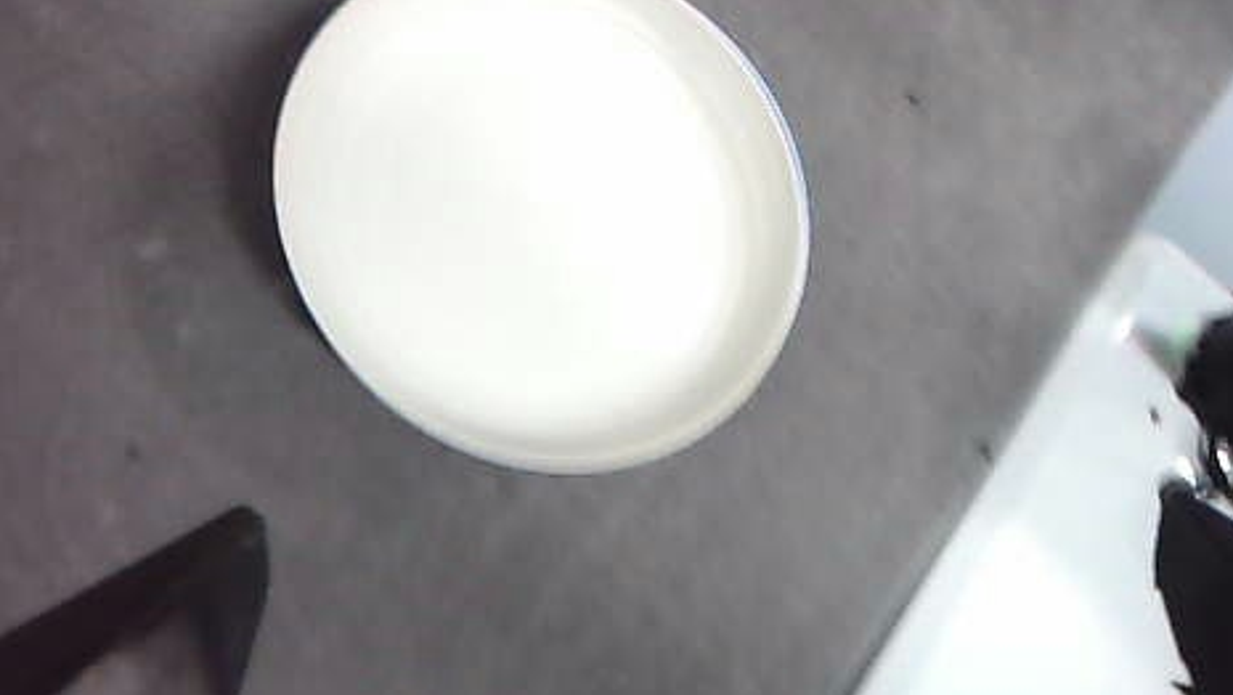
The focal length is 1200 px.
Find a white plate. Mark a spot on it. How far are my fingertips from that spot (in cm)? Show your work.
Where the fingertips would meet: pixel (727, 534), depth ≈ 12.3 cm
White plate: pixel (536, 202), depth ≈ 46.7 cm
Ahead = object depth − fingertip depth = 46.7 − 12.3 = 34.4 cm
Right of the fingertips ≈ -7.1 cm
Down from the fingertips ≈ -4.6 cm
Distance = √(ahead² + right² + down²) = √(34.4² + (-7.1)² + (-4.6)²) = 35.4 cm
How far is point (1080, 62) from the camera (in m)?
0.601
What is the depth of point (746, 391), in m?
0.458
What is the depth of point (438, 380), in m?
0.439
